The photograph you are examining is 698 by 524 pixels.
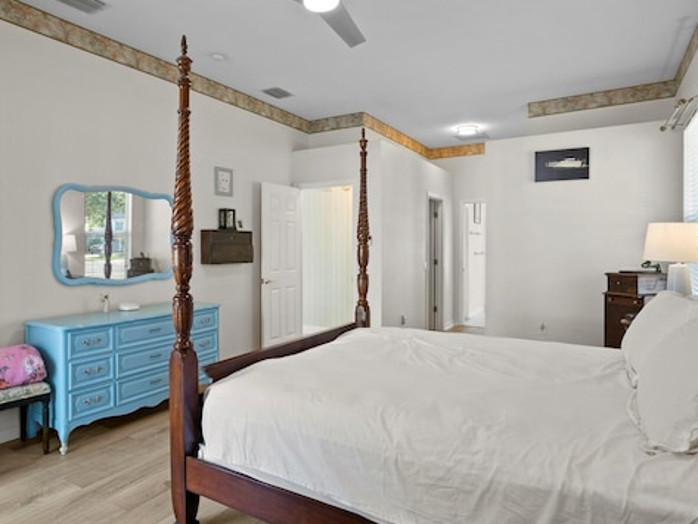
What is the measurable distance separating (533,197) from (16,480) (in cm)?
515

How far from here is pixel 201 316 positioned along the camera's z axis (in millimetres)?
3946

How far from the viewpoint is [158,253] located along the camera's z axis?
163 inches

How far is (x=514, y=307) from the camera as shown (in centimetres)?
554

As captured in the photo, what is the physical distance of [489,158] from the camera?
223 inches

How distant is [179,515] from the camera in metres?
2.15

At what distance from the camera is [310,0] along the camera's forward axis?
2573mm

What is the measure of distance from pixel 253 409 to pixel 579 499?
114 centimetres

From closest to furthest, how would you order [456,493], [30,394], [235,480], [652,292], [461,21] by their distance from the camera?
[456,493]
[235,480]
[30,394]
[461,21]
[652,292]

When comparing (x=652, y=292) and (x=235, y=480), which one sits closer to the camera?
(x=235, y=480)

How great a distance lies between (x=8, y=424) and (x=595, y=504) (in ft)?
11.2

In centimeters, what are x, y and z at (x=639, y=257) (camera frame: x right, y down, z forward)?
(283, -5, 502)

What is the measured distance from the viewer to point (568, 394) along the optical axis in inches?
75.3

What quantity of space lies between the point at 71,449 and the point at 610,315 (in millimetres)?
4230

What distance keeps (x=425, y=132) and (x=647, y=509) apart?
6.05 meters

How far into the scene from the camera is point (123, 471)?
2721 mm

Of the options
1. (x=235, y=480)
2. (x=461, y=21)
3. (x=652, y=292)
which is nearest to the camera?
(x=235, y=480)

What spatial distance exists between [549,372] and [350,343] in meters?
1.04

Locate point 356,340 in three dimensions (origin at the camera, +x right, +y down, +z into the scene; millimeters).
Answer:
(35, 458, 2877)

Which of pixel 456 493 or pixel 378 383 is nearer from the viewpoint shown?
pixel 456 493

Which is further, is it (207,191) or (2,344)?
(207,191)

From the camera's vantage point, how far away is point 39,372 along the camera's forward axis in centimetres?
287

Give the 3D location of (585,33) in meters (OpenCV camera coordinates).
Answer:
(1.80, -1.76, 3.83)
